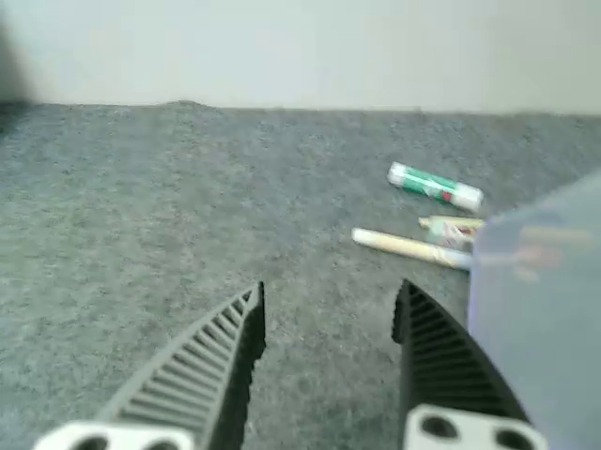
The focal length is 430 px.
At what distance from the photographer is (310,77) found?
1.394 ft

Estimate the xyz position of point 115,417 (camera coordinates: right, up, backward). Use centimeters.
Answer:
(-3.2, -3.6, -7.8)

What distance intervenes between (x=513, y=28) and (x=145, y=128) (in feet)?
1.202

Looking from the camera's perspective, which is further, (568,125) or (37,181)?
(568,125)

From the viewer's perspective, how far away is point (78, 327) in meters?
0.235

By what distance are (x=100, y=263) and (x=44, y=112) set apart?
15.1cm

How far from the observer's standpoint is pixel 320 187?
32.6 centimetres

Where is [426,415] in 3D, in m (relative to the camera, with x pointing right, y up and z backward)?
(0.025, -0.037, -0.081)

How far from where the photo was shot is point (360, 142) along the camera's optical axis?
36.4cm

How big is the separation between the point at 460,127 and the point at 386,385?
25.5 centimetres

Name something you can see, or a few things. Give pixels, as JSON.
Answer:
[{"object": "pouch", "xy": [540, 310]}]

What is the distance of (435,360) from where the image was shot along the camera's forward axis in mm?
103

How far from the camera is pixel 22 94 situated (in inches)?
15.26

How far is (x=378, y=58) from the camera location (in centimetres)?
43.3

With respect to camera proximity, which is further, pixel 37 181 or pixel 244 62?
pixel 244 62

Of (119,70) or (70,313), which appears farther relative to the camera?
(119,70)

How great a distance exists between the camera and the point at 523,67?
1.453 feet

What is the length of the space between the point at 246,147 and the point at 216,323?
24.9cm
